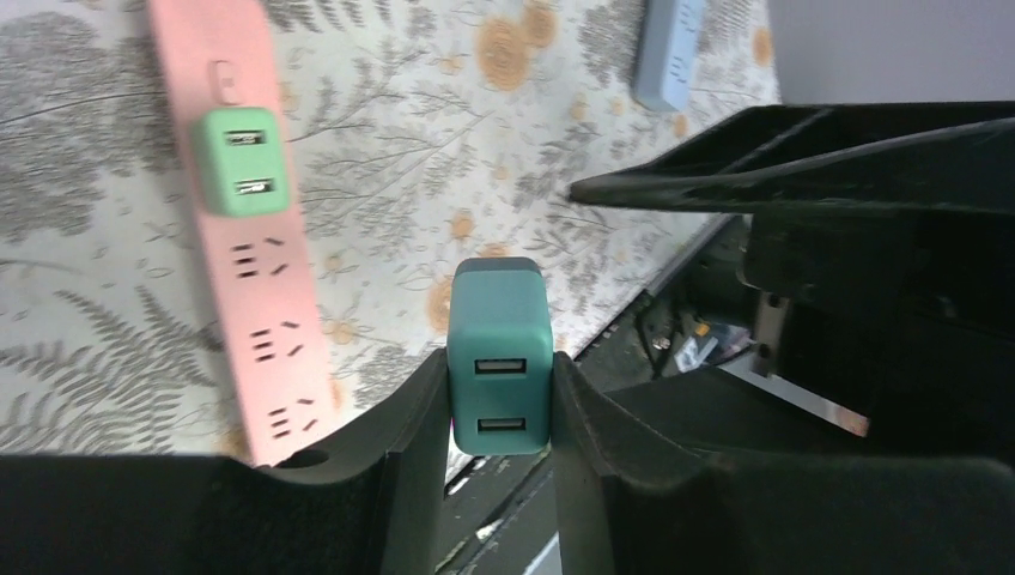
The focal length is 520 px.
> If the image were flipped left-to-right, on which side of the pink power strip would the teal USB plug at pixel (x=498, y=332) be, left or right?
left
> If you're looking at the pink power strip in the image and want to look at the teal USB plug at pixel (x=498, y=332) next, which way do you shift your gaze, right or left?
right
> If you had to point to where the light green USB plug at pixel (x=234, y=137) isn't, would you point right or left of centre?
right
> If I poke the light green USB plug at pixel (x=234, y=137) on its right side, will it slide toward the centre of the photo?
no
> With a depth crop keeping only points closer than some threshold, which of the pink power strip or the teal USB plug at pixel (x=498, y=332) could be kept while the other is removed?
the teal USB plug
